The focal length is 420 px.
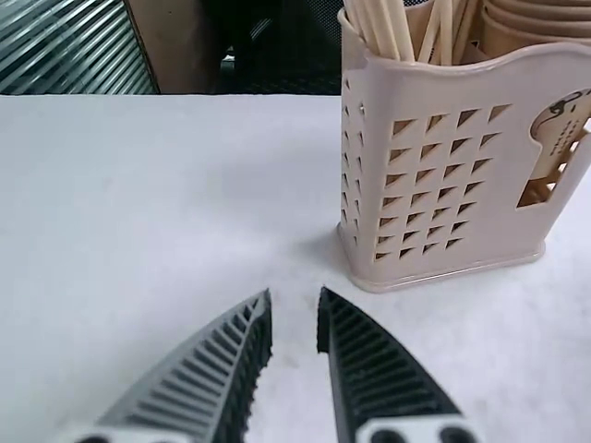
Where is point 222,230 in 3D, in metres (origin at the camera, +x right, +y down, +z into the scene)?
(-0.058, 0.005, 0.322)

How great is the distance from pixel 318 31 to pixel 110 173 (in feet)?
1.503

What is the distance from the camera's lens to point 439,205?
22.7 cm

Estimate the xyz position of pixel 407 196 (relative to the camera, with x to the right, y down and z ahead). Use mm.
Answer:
(57, -14, 214)

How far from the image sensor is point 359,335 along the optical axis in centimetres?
11.1

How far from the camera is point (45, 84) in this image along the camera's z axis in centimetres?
66.6

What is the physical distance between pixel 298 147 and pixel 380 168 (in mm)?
198

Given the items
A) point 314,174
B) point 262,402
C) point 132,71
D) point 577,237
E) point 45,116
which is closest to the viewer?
point 262,402

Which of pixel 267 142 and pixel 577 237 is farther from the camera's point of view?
pixel 267 142

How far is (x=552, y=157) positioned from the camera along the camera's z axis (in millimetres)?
220

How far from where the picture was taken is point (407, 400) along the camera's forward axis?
86 mm

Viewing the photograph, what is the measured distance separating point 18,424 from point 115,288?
0.095 m

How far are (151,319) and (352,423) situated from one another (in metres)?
0.218

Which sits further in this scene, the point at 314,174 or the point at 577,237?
the point at 314,174

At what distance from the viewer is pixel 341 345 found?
10.8 centimetres

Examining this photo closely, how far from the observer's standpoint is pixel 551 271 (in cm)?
26.9

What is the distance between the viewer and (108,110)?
467 mm
